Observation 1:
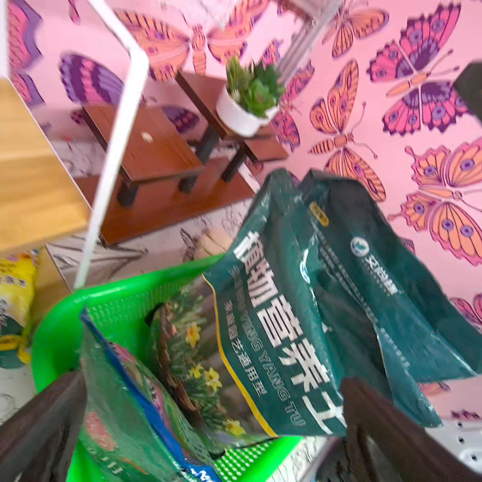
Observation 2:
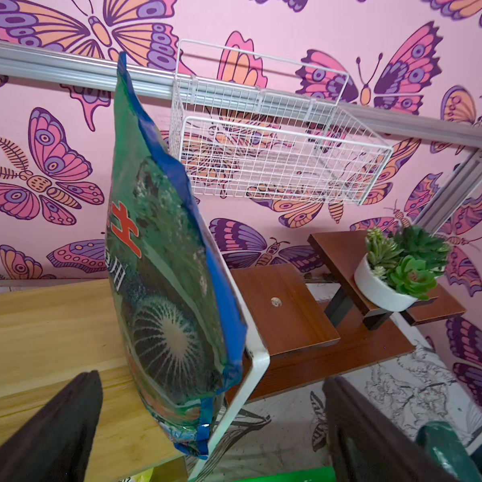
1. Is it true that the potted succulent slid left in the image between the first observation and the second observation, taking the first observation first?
no
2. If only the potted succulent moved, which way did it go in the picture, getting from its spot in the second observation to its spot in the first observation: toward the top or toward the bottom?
toward the top
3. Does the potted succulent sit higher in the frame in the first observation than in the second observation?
yes
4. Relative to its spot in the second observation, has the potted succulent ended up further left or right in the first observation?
left
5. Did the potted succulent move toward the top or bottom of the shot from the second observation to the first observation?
top
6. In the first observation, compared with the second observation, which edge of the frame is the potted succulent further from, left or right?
right
